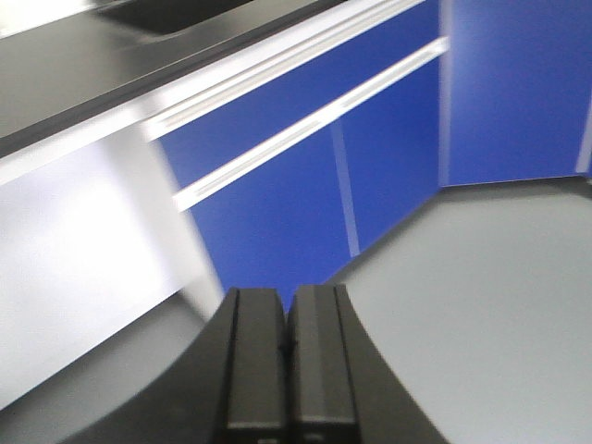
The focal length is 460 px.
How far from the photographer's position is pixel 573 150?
124.8cm

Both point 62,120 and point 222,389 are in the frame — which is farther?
point 62,120

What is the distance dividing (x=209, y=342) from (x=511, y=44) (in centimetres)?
121.6

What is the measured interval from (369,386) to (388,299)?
3.676 feet

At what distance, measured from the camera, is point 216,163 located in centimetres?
80.3

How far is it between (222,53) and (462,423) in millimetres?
849

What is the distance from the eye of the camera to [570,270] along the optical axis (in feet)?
3.644

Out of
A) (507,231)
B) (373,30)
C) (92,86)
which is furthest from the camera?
(507,231)

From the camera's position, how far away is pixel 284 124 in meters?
0.869

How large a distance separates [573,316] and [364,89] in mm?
682

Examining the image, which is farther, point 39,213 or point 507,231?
point 507,231

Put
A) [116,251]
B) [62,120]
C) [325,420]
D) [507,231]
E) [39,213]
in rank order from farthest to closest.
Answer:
[507,231] > [116,251] > [39,213] > [62,120] > [325,420]

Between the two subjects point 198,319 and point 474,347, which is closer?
point 474,347

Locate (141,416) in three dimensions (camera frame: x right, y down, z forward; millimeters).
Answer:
(-22, 32, 68)

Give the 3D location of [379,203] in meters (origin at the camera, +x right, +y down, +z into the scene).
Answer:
(0.239, 0.001, 1.179)

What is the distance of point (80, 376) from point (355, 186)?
0.894 meters

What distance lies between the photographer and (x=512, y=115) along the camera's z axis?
1206 millimetres

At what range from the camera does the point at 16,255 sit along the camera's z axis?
997 millimetres

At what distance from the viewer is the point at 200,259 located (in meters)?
0.868

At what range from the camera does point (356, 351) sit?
90 millimetres

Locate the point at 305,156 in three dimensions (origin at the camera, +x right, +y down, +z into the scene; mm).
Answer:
(38, -95, 940)

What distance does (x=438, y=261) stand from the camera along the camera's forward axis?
121.2 cm

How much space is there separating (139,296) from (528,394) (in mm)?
935
